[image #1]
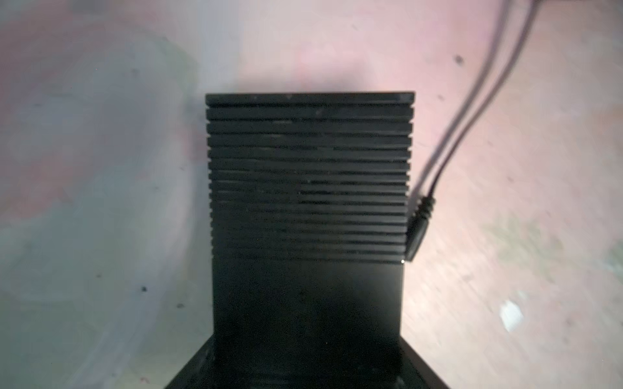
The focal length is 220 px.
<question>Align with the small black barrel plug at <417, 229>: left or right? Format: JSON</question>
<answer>{"estimate": "right"}</answer>
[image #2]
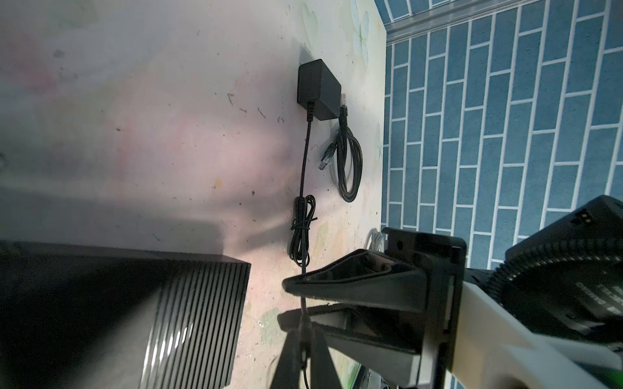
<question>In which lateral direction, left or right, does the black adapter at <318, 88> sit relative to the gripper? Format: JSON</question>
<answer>{"estimate": "right"}</answer>
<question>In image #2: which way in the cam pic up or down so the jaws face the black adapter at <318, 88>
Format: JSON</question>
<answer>{"estimate": "up"}</answer>
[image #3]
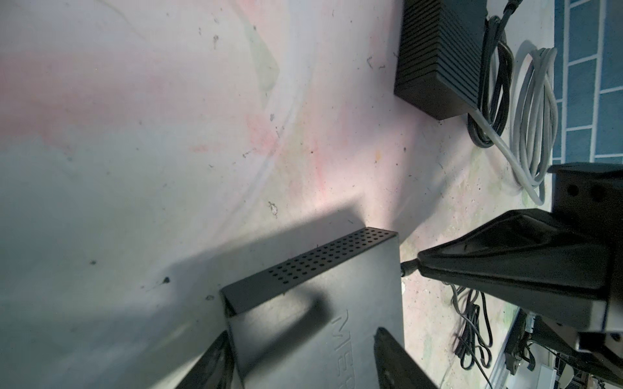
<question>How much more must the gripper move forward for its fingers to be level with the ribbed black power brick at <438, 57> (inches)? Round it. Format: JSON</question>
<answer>{"estimate_in": 4}</answer>
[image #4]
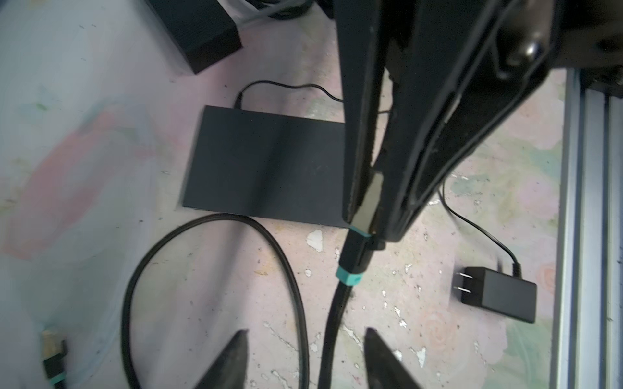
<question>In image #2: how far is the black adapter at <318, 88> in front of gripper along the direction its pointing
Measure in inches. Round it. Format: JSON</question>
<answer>{"estimate_in": 7}</answer>
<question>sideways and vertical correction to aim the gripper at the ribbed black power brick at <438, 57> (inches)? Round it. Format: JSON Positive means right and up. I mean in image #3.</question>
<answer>{"right_in": 3, "up_in": 4}</answer>
